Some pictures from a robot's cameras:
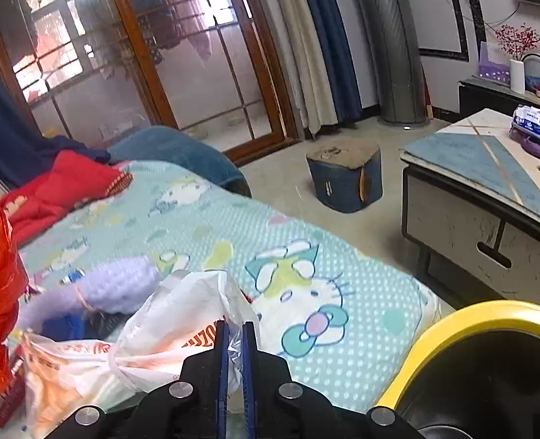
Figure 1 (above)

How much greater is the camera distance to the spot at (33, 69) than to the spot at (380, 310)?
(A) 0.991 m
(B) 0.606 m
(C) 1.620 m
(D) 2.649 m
(A) 0.991 m

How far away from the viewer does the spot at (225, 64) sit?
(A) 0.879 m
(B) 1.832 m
(B) 1.832 m

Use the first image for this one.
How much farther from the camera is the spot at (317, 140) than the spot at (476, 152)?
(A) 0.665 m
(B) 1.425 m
(B) 1.425 m

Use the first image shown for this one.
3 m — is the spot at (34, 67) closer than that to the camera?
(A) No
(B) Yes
(B) Yes

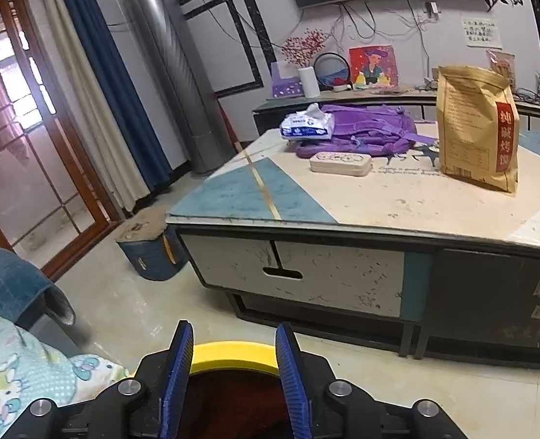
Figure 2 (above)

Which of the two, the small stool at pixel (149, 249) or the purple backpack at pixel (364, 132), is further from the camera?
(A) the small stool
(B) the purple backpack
(A) the small stool

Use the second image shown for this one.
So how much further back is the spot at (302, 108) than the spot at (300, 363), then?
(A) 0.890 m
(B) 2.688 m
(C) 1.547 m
(C) 1.547 m

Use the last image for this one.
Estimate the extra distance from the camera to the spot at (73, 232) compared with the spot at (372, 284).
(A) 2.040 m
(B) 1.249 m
(B) 1.249 m

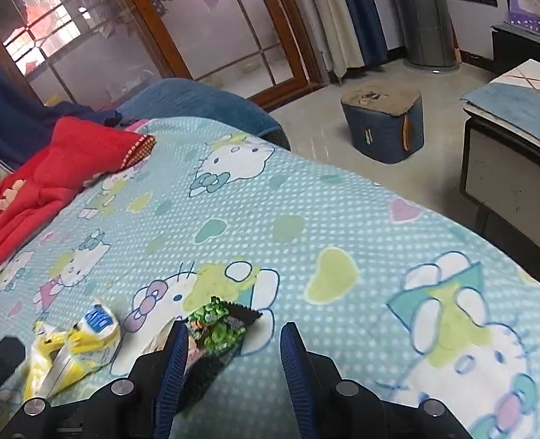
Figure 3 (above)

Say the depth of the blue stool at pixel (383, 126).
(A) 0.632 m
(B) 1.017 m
(B) 1.017 m

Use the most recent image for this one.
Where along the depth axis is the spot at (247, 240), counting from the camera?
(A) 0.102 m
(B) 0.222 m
(B) 0.222 m

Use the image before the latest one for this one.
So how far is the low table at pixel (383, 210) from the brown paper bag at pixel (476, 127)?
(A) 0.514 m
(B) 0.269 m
(B) 0.269 m

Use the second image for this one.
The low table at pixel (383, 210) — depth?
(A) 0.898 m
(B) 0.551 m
(B) 0.551 m

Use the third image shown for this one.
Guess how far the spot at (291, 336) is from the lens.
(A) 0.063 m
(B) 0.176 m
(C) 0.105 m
(C) 0.105 m

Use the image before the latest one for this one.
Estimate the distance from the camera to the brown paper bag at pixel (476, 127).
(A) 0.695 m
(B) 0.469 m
(B) 0.469 m

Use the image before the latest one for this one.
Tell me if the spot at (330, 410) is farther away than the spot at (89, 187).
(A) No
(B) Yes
(A) No

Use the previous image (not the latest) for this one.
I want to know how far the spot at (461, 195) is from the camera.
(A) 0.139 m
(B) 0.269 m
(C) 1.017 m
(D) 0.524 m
(D) 0.524 m

